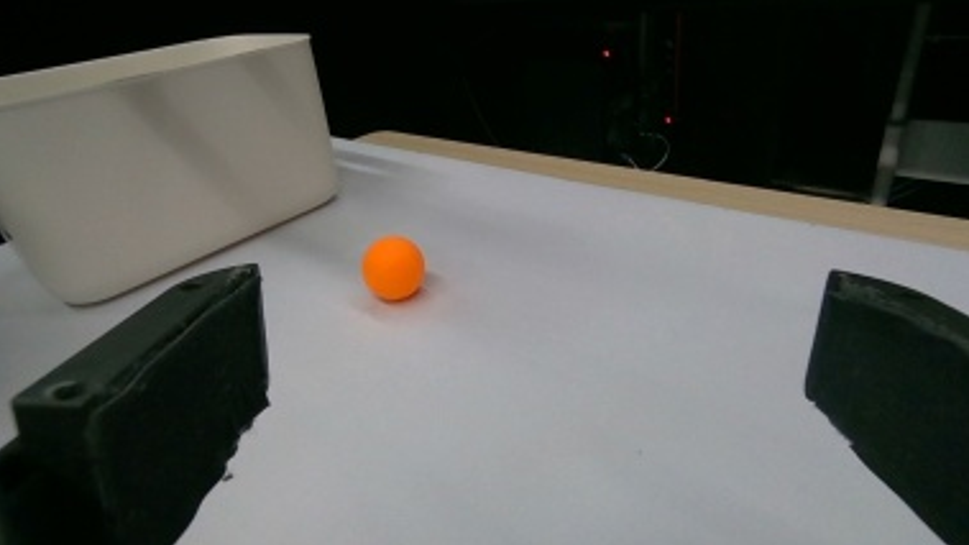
Does the small orange ball measure wider than 8cm across? Return a boolean. -> false
